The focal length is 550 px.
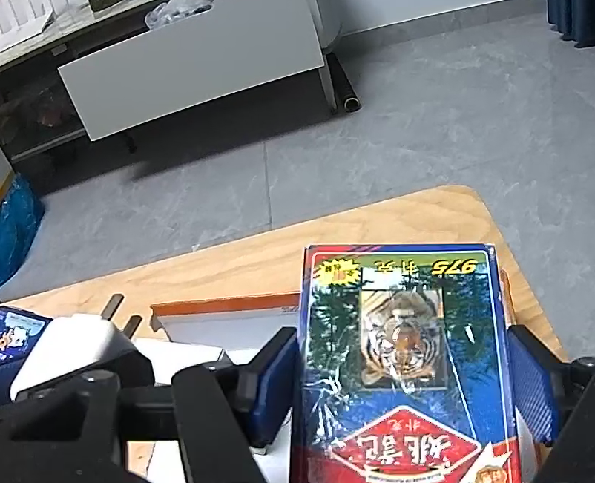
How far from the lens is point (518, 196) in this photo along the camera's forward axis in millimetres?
999

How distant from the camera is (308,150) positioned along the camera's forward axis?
4.401 ft

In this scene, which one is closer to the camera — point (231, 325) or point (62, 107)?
point (231, 325)

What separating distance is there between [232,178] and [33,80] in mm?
635

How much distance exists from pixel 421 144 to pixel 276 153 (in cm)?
36.5

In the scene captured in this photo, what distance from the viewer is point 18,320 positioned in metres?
0.431

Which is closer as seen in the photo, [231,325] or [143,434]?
[143,434]

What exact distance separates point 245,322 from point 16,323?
0.223m

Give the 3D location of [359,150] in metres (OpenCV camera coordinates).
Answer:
(0.144, -0.213, 1.281)

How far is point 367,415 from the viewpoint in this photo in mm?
126

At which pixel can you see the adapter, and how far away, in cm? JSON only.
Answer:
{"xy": [70, 343], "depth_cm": 17.9}

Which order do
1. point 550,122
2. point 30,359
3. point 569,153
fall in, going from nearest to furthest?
point 30,359
point 569,153
point 550,122

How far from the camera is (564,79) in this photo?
128.5 centimetres

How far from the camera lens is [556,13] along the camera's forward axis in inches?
56.80

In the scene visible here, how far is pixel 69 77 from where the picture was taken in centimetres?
118.9

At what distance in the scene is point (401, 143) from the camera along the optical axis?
125.6 centimetres

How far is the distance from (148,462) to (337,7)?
1.574m

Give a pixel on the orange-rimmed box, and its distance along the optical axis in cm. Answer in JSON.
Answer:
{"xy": [219, 306], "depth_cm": 35.2}

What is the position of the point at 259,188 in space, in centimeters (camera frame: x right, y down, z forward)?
(-8.9, -12.2, 127.4)
